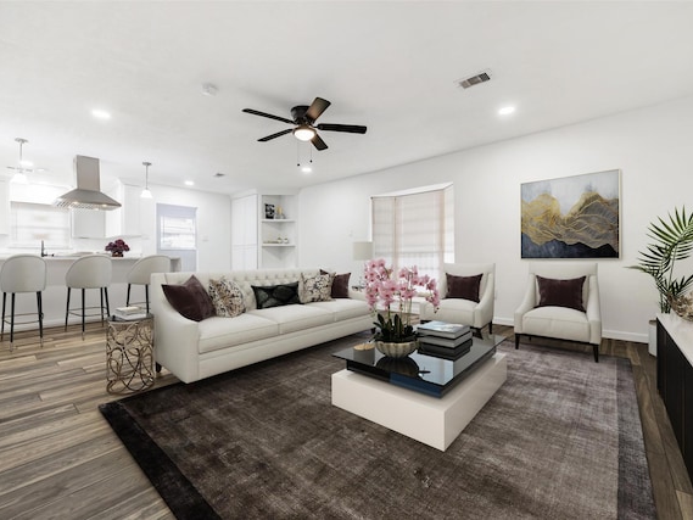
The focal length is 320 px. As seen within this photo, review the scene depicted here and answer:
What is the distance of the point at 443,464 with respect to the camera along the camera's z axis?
1567 mm

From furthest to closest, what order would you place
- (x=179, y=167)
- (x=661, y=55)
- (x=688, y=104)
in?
(x=179, y=167) → (x=688, y=104) → (x=661, y=55)

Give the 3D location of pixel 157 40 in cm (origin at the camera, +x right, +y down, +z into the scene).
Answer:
(-143, -166, 241)

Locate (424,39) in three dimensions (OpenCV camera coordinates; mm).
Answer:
(591, -1671, 2421)

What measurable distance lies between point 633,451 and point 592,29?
108 inches

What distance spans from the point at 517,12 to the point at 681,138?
8.94ft

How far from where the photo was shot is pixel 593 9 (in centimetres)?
212

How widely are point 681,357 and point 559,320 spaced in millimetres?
1726

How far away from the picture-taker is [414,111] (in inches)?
143

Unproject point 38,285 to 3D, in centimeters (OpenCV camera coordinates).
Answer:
(-371, 31, 384)

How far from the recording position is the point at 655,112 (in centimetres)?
350

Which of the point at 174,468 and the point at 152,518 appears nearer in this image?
the point at 152,518

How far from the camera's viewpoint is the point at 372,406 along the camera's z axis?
195 centimetres

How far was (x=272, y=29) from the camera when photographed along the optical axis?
2300 mm

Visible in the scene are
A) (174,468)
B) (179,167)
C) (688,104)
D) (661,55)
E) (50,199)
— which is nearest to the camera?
(174,468)

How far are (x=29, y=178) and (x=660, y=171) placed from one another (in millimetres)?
10224

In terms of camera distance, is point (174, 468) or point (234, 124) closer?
point (174, 468)

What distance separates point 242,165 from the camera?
5.76 meters

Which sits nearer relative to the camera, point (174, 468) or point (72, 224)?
point (174, 468)

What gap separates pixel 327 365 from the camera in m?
2.93

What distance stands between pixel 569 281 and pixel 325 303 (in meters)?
2.73

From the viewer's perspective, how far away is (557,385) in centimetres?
248

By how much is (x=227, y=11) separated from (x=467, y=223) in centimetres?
403
